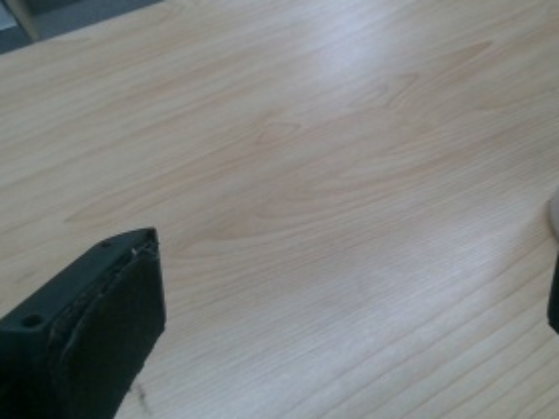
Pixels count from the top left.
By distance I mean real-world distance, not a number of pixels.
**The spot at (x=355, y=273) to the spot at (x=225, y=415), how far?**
Roughly 96 mm.

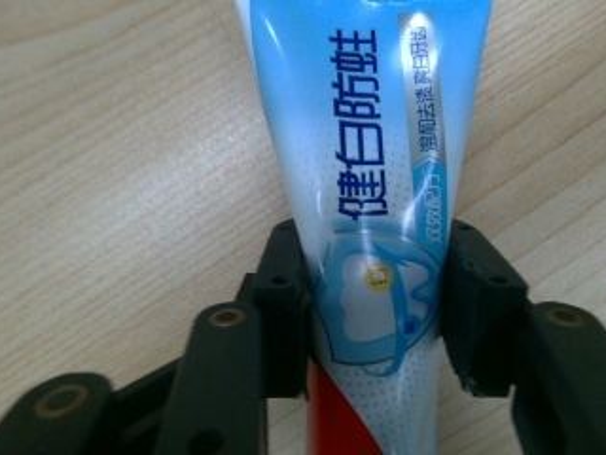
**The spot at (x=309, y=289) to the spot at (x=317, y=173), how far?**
Roughly 22 mm.

